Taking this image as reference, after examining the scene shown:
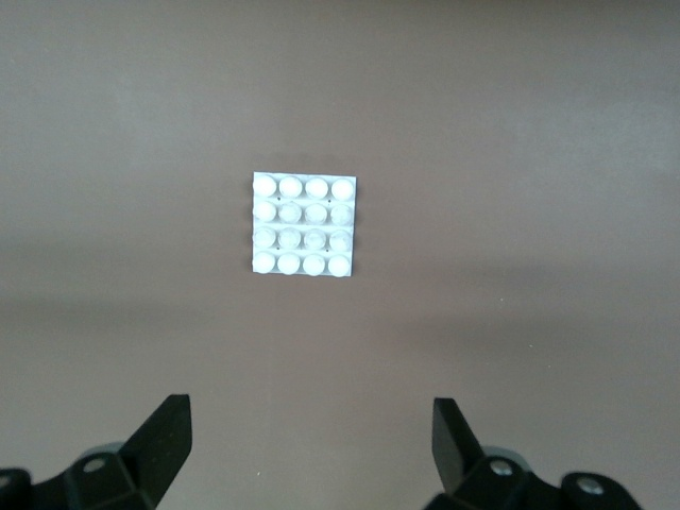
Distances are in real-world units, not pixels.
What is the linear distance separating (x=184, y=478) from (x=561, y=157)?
0.68m

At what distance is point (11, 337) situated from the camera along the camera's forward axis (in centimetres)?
55.7

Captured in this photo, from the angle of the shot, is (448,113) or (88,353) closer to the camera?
(448,113)

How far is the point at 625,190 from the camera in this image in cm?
51.8

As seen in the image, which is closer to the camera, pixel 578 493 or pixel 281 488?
pixel 578 493

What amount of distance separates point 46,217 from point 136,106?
0.19m

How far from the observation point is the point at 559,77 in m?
0.49

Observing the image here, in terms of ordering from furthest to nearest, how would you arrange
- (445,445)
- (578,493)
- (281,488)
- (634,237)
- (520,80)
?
(281,488) > (634,237) > (520,80) > (445,445) > (578,493)

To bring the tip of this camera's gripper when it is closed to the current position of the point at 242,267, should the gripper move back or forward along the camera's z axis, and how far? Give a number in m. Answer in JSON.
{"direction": "forward", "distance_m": 0.376}

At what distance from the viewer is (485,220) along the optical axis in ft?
1.73

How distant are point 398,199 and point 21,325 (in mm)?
536

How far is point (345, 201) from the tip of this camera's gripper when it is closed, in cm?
37.5

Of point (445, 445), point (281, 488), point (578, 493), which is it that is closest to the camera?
point (578, 493)

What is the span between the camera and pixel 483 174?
51.6cm

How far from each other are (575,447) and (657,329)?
20.1 centimetres

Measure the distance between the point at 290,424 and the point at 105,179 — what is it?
1.349ft

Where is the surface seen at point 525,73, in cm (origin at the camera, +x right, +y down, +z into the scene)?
(22.1, -22.1, 49.3)

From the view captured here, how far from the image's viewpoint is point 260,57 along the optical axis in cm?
49.0

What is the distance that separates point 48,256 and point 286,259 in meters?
0.32

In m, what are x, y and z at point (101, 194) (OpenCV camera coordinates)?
(-0.308, -0.079, 0.521)

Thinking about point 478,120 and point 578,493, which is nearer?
point 578,493

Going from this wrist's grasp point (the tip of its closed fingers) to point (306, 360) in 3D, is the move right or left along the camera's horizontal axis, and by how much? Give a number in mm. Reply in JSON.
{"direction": "left", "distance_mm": 39}

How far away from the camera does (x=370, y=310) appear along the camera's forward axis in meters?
0.55

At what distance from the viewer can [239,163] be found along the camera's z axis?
515 mm

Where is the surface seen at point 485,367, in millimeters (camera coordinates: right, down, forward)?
(196, 152, 564)

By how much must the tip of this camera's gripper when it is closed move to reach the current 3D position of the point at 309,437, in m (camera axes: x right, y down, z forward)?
(-0.036, 0.198, 0.422)

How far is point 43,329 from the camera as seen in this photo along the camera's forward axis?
0.56m
